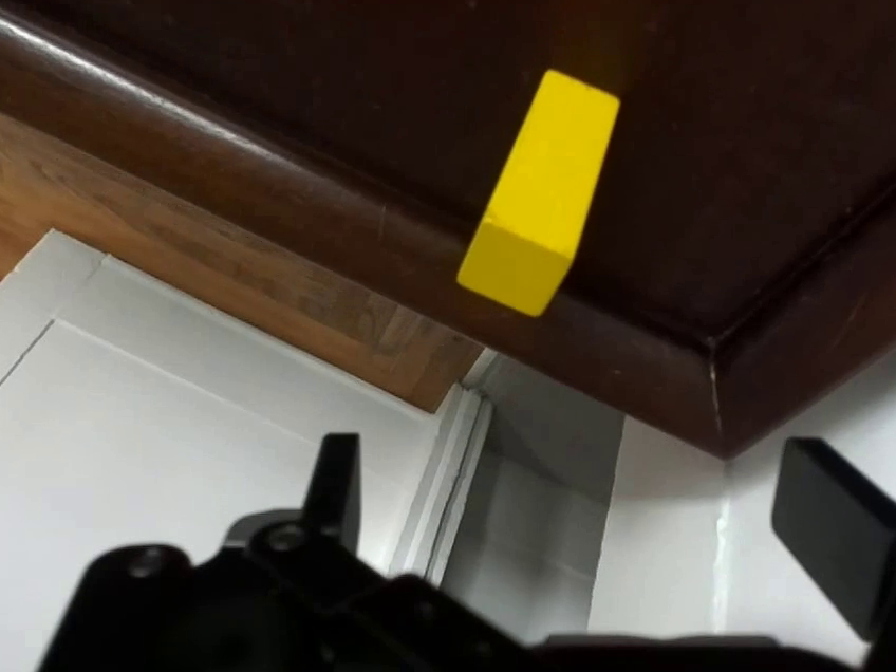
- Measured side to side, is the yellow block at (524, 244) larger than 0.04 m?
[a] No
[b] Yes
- [a]
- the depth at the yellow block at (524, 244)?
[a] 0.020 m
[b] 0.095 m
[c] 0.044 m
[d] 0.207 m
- [d]
